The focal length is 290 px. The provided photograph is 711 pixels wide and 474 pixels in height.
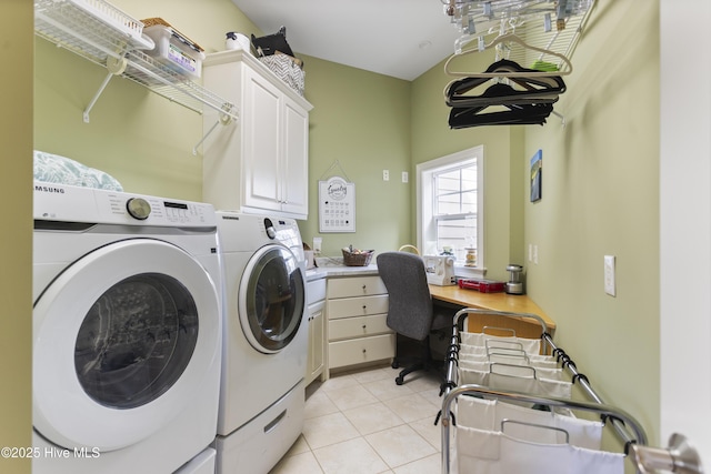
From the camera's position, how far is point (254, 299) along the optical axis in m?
1.30

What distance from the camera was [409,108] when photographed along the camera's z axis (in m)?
3.40

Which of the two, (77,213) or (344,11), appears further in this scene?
(344,11)

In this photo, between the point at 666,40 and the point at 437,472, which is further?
the point at 437,472

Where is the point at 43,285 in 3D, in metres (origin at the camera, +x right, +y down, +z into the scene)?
(-0.70, 0.11, 0.65)

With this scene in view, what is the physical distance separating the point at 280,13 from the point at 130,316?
8.17 feet

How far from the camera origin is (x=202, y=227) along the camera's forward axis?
107cm

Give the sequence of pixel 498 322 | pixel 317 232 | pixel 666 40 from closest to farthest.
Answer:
1. pixel 666 40
2. pixel 498 322
3. pixel 317 232

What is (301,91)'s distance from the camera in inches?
99.8

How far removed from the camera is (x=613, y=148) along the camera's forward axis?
823 mm

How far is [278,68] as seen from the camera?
227cm

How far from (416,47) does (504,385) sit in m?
2.95

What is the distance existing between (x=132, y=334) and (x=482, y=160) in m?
2.59

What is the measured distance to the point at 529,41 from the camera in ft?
5.32

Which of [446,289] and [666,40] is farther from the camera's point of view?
[446,289]

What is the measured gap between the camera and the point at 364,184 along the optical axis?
3180mm

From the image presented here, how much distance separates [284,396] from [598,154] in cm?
165

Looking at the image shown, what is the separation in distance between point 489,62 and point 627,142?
2051 mm

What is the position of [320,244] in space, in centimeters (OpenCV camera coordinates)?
(-36, 8, 296)

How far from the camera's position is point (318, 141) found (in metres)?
2.97

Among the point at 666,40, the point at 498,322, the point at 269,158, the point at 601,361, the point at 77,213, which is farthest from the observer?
the point at 269,158

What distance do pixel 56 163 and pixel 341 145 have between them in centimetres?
234

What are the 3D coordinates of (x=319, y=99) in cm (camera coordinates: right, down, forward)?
(-37, -140, 296)
